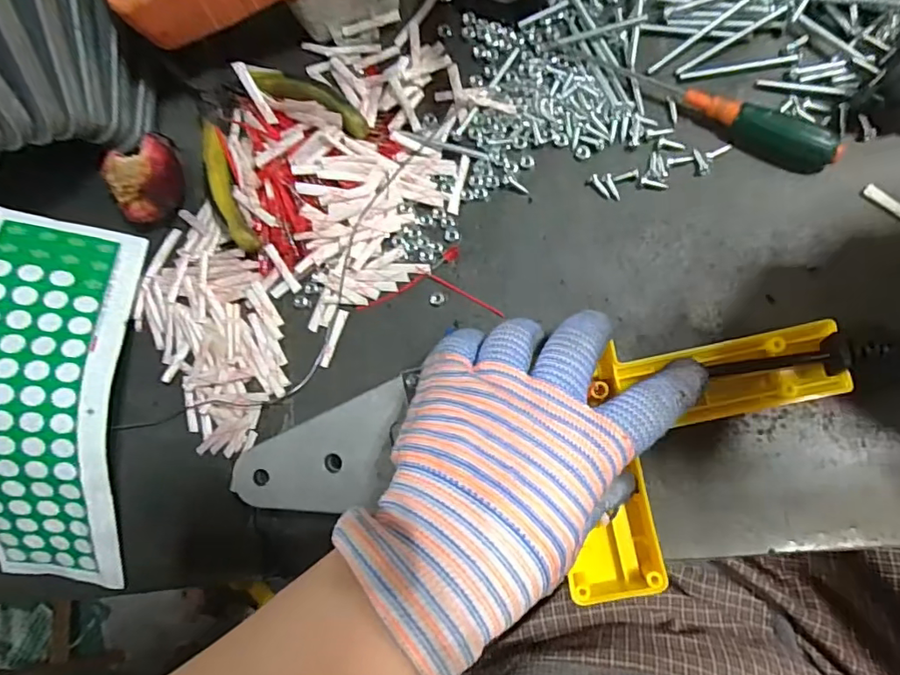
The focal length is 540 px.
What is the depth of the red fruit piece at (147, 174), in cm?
30.5
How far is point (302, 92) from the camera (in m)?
0.283
